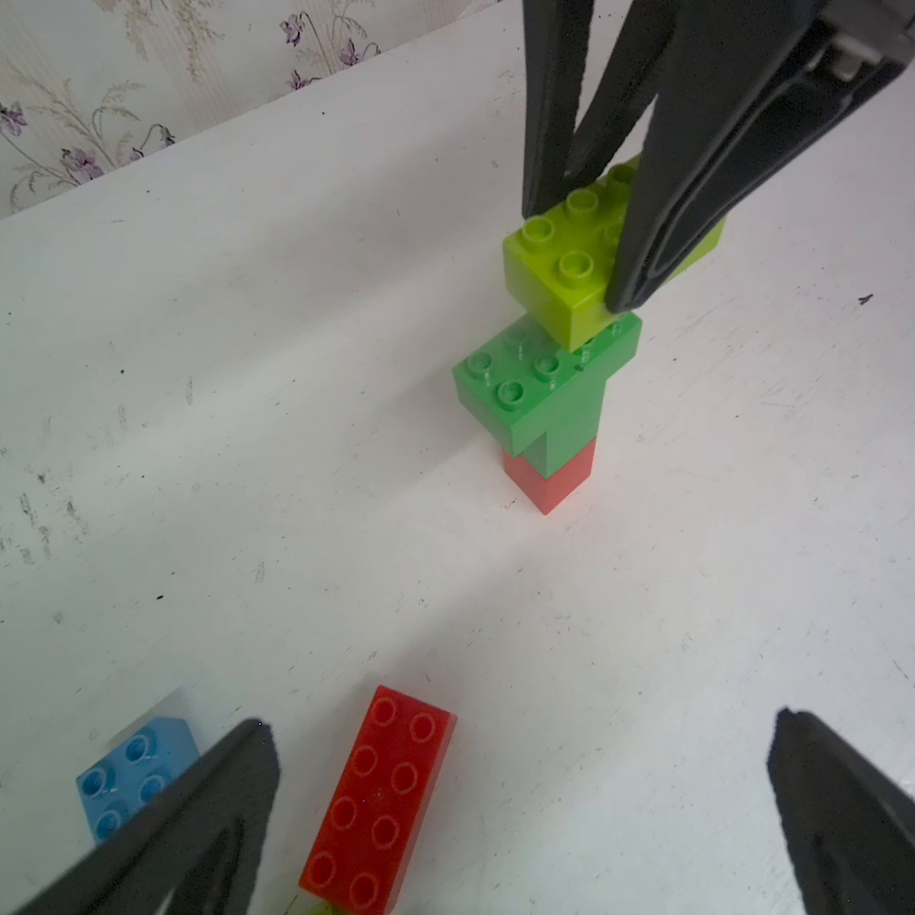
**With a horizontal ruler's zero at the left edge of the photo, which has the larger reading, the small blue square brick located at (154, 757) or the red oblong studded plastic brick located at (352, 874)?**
the red oblong studded plastic brick

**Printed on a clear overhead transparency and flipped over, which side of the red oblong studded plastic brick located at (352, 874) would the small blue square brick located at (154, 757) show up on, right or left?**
right

